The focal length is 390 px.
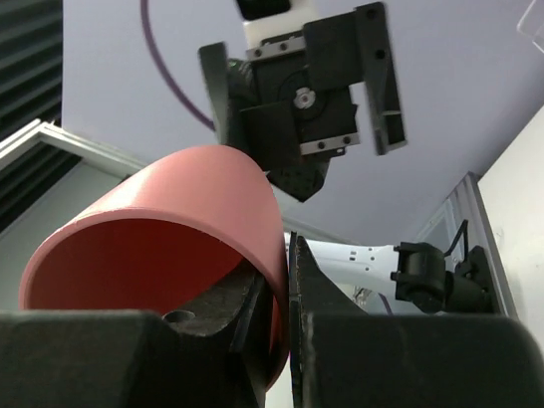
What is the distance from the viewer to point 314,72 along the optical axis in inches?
11.26

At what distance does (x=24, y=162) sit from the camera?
133.51 inches

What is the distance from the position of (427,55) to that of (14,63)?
2.99 metres

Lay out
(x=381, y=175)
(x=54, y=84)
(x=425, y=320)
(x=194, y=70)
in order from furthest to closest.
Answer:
1. (x=54, y=84)
2. (x=381, y=175)
3. (x=194, y=70)
4. (x=425, y=320)

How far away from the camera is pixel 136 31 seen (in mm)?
742

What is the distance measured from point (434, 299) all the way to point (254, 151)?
371mm

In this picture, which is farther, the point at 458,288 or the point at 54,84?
the point at 54,84

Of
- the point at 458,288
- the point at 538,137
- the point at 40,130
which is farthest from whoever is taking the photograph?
the point at 40,130

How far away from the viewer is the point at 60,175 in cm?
362.2

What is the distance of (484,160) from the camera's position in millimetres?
743

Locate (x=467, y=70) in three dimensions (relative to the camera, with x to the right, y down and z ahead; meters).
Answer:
(0.338, -0.232, 0.648)

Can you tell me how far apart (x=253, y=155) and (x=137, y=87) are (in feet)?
2.00

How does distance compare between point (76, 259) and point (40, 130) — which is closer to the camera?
point (76, 259)

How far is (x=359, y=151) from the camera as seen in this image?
0.80 meters

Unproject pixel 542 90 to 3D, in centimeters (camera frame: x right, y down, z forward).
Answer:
(46.5, -19.6, 63.5)

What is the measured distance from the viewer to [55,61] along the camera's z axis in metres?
3.10

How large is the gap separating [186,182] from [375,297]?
39.02 inches

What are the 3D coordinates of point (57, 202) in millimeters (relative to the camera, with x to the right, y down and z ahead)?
(-1843, -14, 3466)

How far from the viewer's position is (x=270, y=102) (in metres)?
0.31

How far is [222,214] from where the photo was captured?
10.9cm

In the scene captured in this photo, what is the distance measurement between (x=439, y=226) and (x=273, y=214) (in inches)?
29.67

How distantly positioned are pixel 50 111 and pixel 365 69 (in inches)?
142.43
